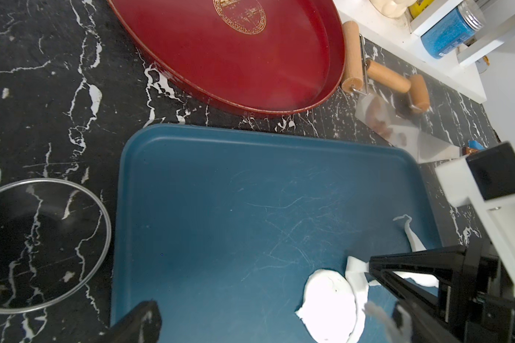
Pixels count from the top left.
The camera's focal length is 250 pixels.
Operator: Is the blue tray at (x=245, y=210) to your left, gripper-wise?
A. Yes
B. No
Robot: A
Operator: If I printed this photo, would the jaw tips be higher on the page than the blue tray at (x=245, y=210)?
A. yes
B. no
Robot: B
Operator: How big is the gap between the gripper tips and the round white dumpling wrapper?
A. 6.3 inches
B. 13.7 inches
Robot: A
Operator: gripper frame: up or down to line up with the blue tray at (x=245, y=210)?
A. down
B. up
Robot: A
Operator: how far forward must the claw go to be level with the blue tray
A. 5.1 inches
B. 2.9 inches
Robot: A
